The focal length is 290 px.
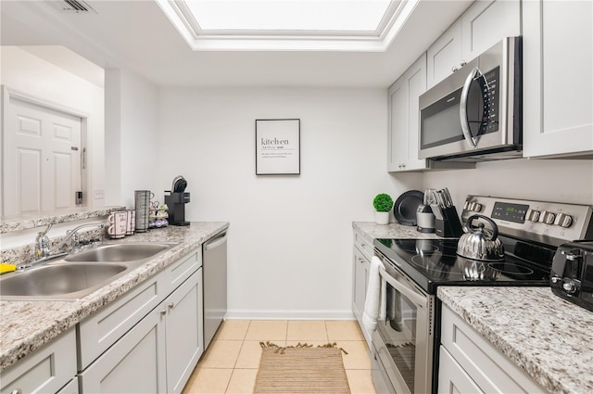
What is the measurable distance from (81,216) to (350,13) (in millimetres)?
2123

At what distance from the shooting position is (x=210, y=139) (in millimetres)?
2779

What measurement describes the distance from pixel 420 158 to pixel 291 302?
5.86ft

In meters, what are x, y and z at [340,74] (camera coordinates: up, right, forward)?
(1.01, 0.36, 2.40)

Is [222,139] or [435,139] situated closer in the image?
[435,139]

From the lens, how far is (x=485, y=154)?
1419mm

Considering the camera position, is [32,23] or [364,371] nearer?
[32,23]

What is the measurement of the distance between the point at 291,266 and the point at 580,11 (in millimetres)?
2465

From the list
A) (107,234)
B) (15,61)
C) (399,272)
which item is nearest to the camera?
(399,272)

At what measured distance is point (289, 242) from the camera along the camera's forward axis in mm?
2801

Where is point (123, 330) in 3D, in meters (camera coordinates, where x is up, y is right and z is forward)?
(-0.52, -0.67, 1.13)

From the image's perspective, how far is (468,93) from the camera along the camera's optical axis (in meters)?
1.26

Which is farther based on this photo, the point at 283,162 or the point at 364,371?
the point at 283,162

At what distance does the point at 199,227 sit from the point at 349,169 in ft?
4.79

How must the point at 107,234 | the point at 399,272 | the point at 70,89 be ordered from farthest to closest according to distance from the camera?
the point at 70,89, the point at 107,234, the point at 399,272

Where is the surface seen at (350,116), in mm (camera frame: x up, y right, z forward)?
(767, 516, 2762)

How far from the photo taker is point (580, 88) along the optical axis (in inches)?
34.3

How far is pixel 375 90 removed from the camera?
2756 mm

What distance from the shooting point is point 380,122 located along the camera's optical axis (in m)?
2.77

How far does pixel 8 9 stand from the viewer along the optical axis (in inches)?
59.2

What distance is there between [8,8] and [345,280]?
116 inches

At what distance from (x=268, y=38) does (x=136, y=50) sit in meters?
0.91

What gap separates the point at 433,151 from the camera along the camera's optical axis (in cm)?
171
